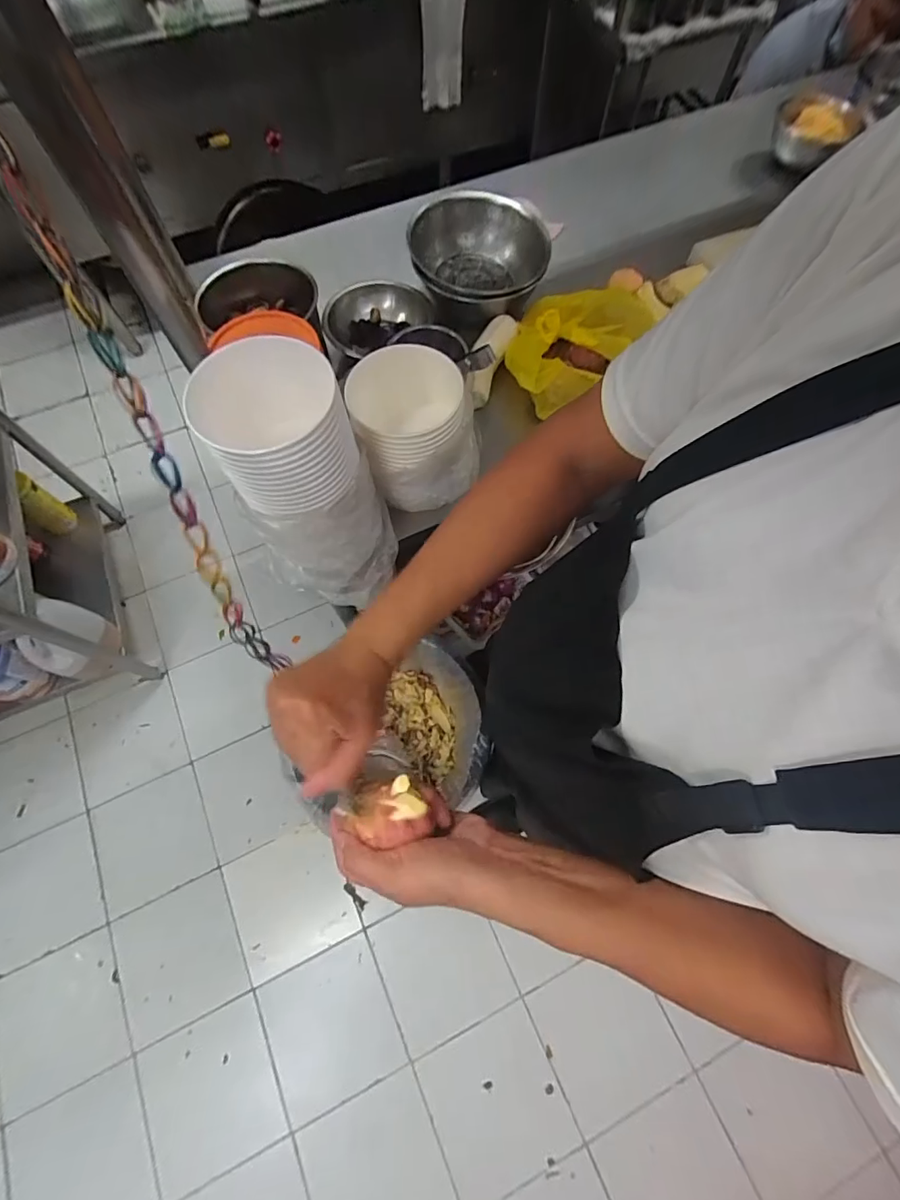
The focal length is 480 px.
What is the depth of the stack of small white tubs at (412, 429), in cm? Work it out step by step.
Opposite edges: (411, 345), (412, 513)
Physical span ≈ 21.8 cm
Span in pixels = √((412 - 411)² + (513 - 345)²) = 168 px
Depth = focal length × physical span / span in pixels = 480 × 21.8 / 168 = 62.3 cm
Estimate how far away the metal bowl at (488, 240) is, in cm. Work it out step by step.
Opposite edges: (406, 243), (552, 243)
Physical span ≈ 24.7 cm
Span in pixels = 552 - 406 = 146 px
Depth = focal length × physical span / span in pixels = 480 × 24.7 / 146 = 81.2 cm
